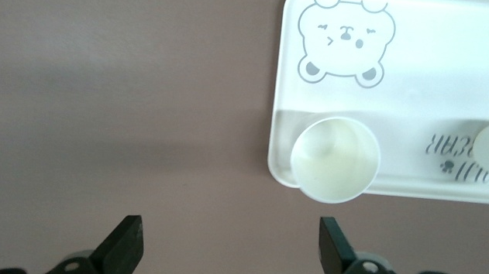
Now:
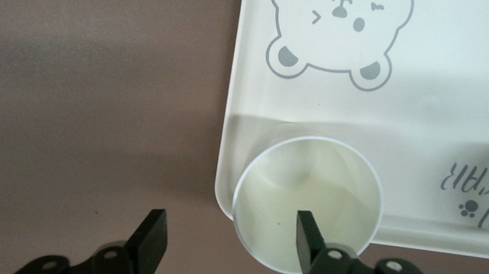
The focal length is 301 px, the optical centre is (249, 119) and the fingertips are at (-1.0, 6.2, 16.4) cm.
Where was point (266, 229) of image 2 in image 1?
[307, 183]
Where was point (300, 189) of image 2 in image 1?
[327, 158]
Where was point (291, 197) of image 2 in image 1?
[322, 164]
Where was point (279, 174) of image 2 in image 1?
[312, 149]
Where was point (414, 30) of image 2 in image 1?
[397, 45]
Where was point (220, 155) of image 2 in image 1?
[271, 139]
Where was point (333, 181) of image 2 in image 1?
[349, 152]
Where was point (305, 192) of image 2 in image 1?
[330, 160]
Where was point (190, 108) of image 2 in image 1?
[248, 108]
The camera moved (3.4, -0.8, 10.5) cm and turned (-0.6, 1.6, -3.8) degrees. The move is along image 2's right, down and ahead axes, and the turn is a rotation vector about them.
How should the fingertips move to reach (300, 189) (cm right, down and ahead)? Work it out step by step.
Same point in image 1: (327, 158)
Lens distortion: small
With the camera's turn undone = (327, 158) rotated by (0.6, -1.6, 3.8) degrees = (315, 159)
Shift in y = 159 - 189 = -30 px
Pixels from centre = 159 - 119 = 40 px
Depth = (focal length · move down - pixels from centre · move ahead) / shift = (301 · (-0.8) - 40 · 10.5) / (-30) = (-240.8 - 420) / (-30) = -660.8 / (-30) = 22.0 cm
Right of the camera = (x - centre x) · depth / focal length = (300 - 249) · 22.0 / 301 = 3.7 cm
Down from the camera = (y - centre y) · depth / focal length = (189 - 119) · 22.0 / 301 = 5.1 cm
Offset = (right, down, depth) - fingertips = (3.7, 5.1, 22.0) - (-1.0, 6.2, 16.4) = (4.7, -1.1, 5.6) cm
Between the fingers? no
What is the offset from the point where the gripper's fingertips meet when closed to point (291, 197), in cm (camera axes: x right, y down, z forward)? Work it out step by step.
Same point in image 1: (322, 164)
Lens distortion: small
With the camera's turn undone = (322, 164) rotated by (0.6, -1.6, 3.8) degrees = (310, 165)
Shift in y = 165 - 197 = -32 px
Pixels from centre = 165 - 119 = 46 px
Depth = (focal length · move down - pixels from centre · move ahead) / shift = (301 · (-0.8) - 46 · 10.5) / (-32) = (-240.8 - 483) / (-32) = -723.8 / (-32) = 22.6 cm
Right of the camera = (x - centre x) · depth / focal length = (291 - 249) · 22.6 / 301 = 3.2 cm
Down from the camera = (y - centre y) · depth / focal length = (197 - 119) · 22.6 / 301 = 5.9 cm
Offset = (right, down, depth) - fingertips = (3.2, 5.9, 22.6) - (-1.0, 6.2, 16.4) = (4.2, -0.3, 6.2) cm
Between the fingers? no
